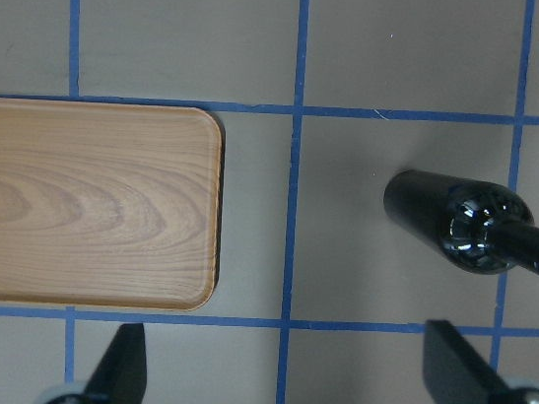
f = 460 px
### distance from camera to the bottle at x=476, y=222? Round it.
34 centimeters

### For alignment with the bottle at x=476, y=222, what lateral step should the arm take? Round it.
right 16 centimeters

